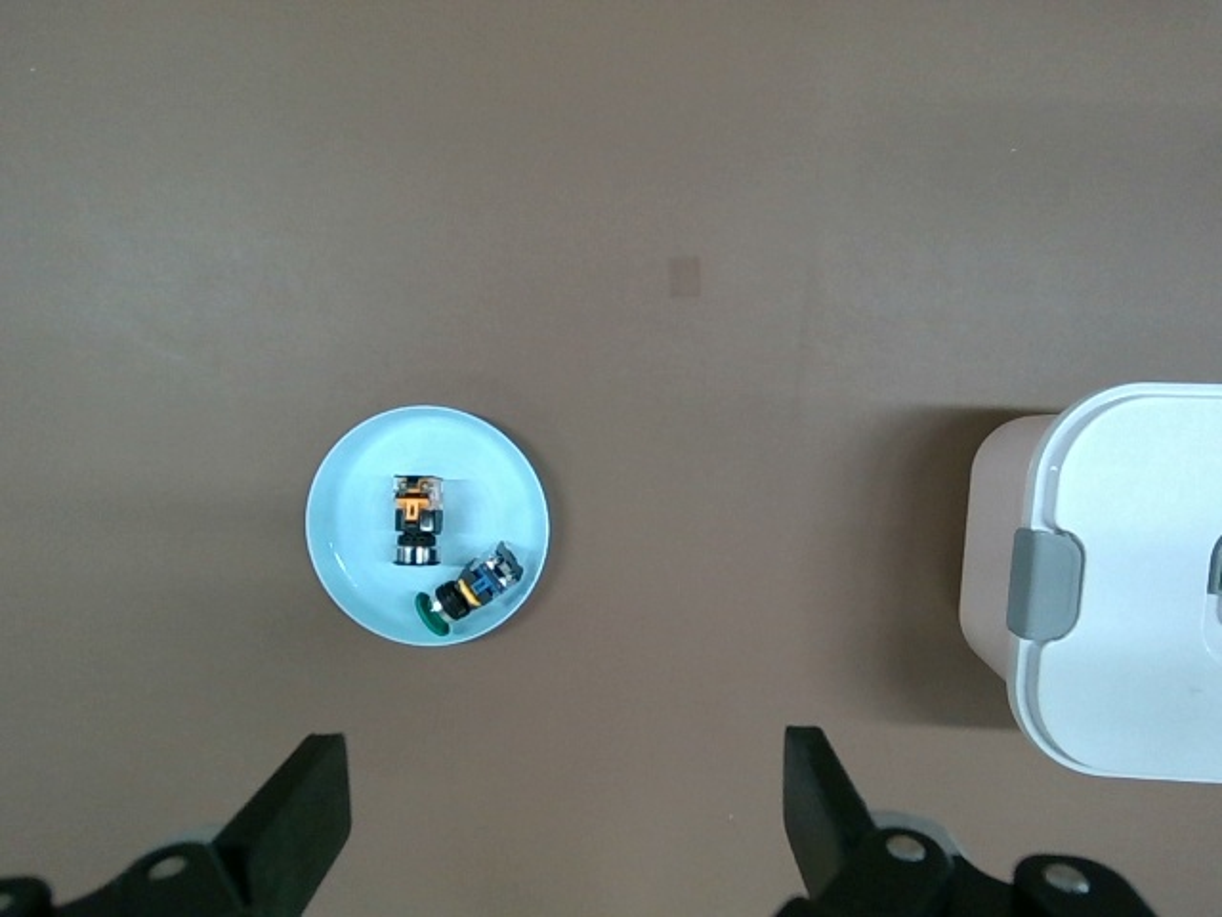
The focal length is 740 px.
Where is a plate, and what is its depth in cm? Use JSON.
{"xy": [352, 516], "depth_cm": 57.8}
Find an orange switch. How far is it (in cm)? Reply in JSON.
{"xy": [415, 520], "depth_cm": 53.9}
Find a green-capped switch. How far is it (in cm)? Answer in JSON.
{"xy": [466, 591], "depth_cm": 54.5}
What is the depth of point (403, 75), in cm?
54.6
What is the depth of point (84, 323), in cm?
56.5
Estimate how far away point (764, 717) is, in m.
0.592
